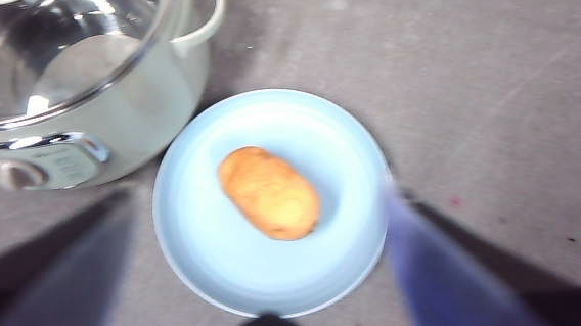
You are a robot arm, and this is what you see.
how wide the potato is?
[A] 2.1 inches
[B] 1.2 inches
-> A
